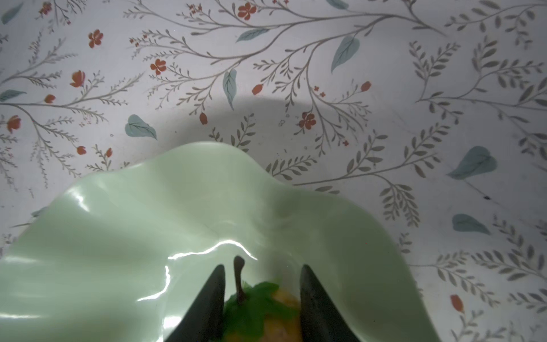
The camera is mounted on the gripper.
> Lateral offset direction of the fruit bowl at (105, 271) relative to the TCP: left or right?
left
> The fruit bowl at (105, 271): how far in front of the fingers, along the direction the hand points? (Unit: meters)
about 0.02m
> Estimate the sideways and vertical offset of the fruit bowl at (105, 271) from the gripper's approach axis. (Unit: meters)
0.10m left and 0.02m down
